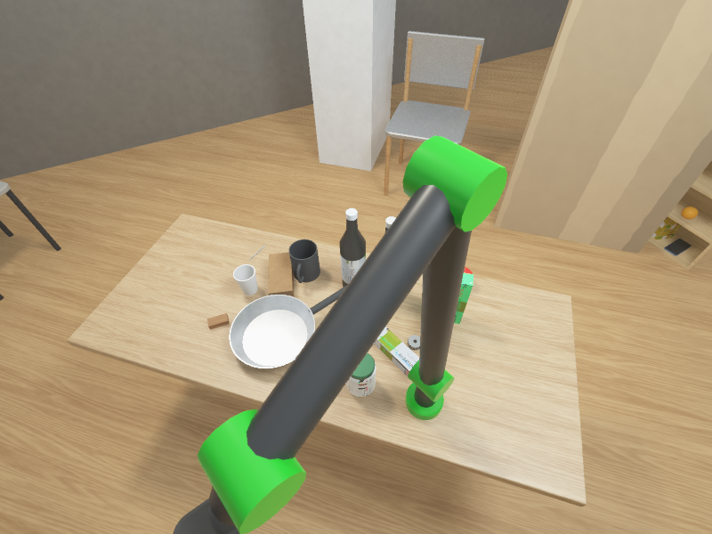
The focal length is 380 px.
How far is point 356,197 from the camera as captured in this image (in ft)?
8.262

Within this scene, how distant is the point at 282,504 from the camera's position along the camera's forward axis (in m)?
0.365

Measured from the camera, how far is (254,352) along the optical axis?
106.7cm

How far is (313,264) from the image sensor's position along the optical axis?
1.189 m

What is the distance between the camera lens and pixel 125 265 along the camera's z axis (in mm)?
2155

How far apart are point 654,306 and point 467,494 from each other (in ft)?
4.472

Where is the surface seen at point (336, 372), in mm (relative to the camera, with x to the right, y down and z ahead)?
(-18, 97, 350)

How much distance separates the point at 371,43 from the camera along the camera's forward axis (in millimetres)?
2078

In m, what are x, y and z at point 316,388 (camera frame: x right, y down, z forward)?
(-0.036, 0.110, 0.346)

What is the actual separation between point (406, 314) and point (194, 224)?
863 millimetres

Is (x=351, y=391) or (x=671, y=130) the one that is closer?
(x=351, y=391)

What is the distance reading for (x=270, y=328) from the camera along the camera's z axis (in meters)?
1.117

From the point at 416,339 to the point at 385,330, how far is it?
0.092m

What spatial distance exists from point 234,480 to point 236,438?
0.034m

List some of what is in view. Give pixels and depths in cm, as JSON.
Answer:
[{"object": "bottle", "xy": [351, 248], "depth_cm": 105.8}, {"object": "pan", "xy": [274, 329], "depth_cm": 111.5}, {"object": "box", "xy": [280, 275], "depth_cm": 119.7}, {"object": "cup", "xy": [244, 274], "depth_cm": 119.8}]

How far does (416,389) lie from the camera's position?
899mm

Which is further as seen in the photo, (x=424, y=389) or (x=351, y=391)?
(x=351, y=391)

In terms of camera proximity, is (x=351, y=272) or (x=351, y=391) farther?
(x=351, y=272)
